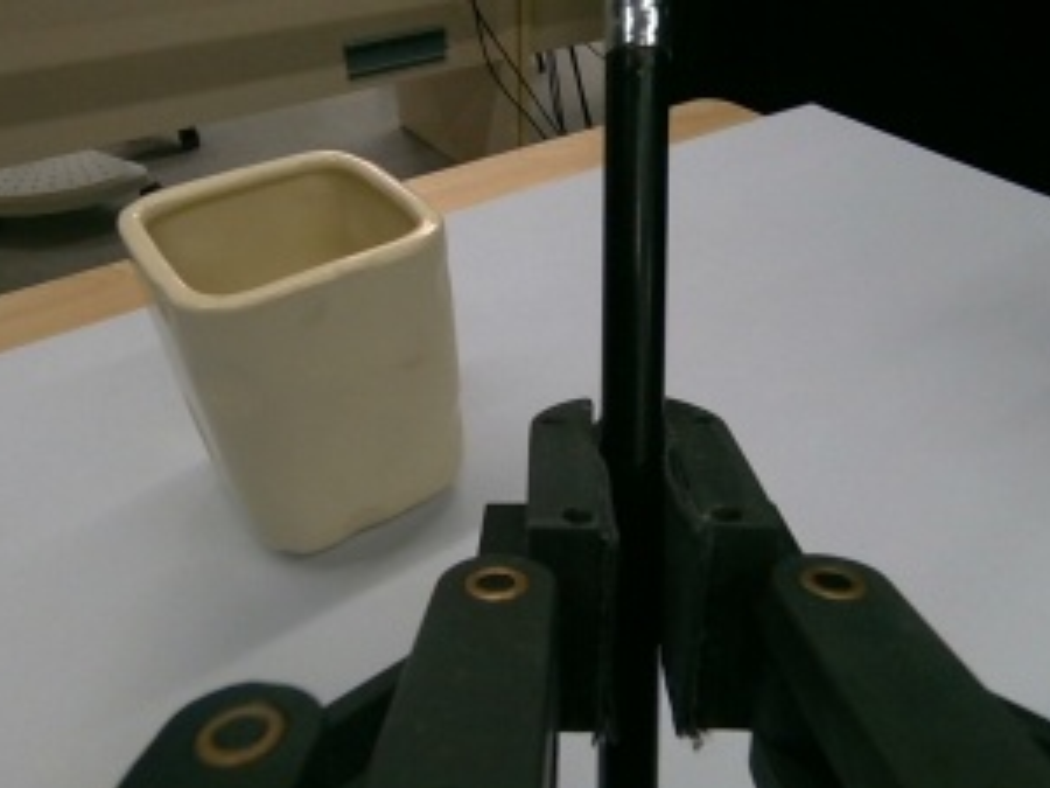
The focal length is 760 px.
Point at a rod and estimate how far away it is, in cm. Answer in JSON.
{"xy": [631, 397], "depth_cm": 8.7}
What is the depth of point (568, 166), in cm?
55.5
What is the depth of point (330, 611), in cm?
25.0
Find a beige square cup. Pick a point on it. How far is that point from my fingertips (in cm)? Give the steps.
Where the fingertips would meet: at (608, 470), depth ≈ 11.4 cm
Beige square cup: at (288, 250), depth ≈ 27.1 cm
Forward = object depth − fingertip depth = 27.1 − 11.4 = 15.7 cm
Right of the fingertips ≈ -10.1 cm
Down from the fingertips ≈ -6.8 cm
Straight-line distance = √(forward² + right² + down²) = √(15.7² + (-10.1)² + (-6.8)²) = 19.9 cm
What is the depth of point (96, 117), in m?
1.229
